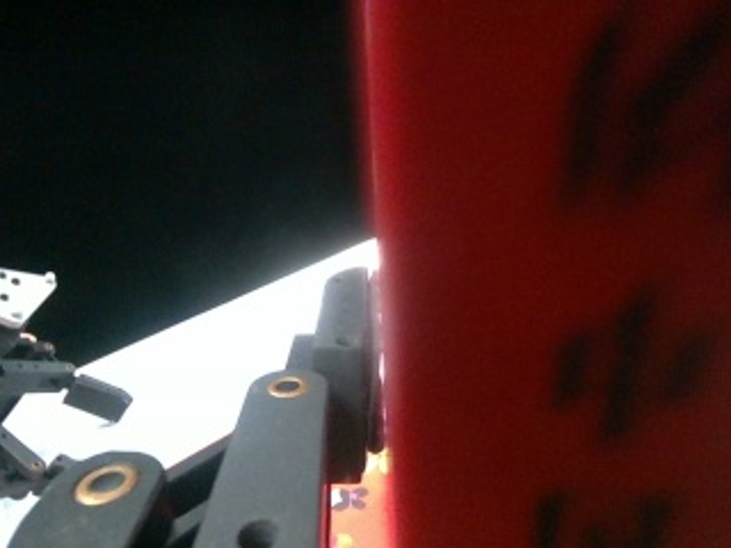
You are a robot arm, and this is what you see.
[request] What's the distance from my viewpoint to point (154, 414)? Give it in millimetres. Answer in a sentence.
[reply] The distance from the camera to point (154, 414) comes out to 354 mm.
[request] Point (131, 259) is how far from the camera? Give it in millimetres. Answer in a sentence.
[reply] The range from the camera to point (131, 259) is 1133 mm.
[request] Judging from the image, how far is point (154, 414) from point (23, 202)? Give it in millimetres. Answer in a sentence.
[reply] Measured in 3D, the distance from point (154, 414) to point (23, 202) is 837 mm.
